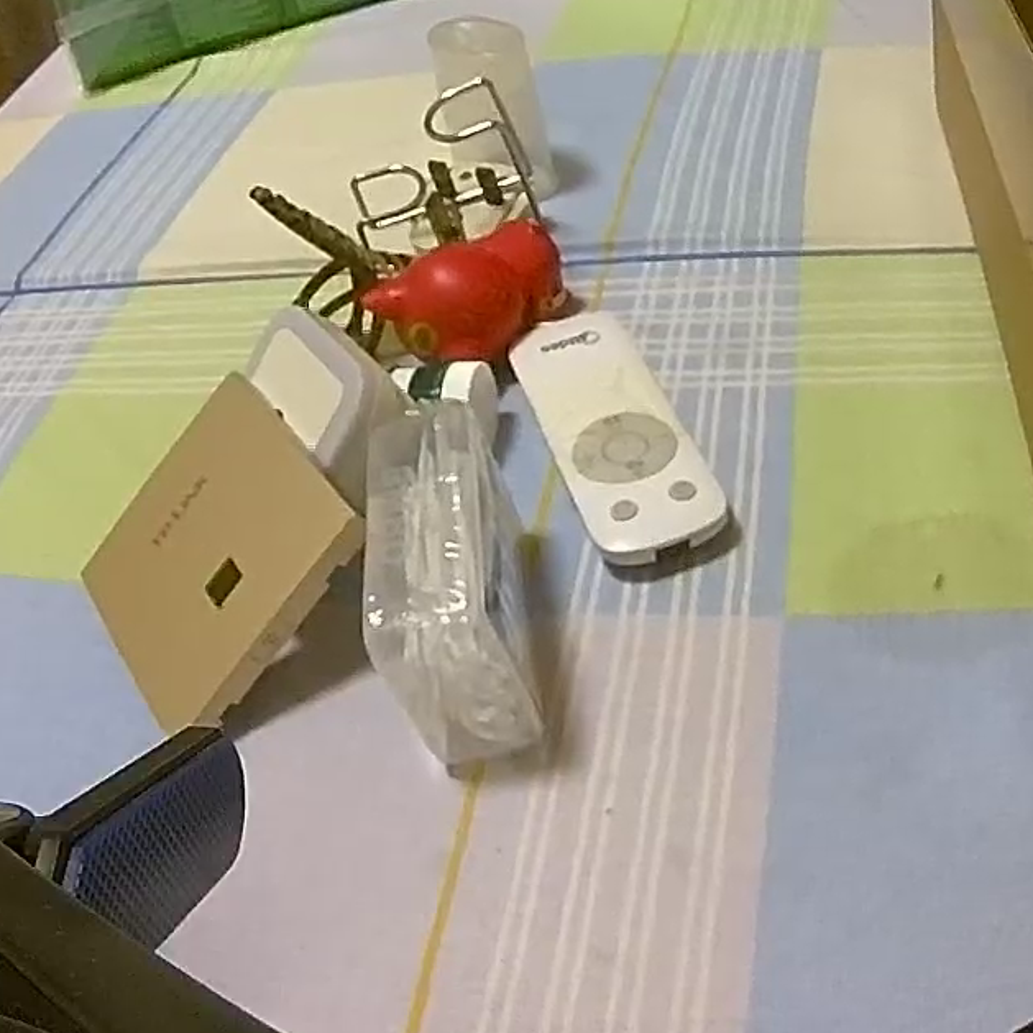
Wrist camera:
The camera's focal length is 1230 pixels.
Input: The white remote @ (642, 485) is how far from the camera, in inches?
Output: About 14.4 inches.
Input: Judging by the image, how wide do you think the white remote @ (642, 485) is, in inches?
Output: About 1.6 inches.
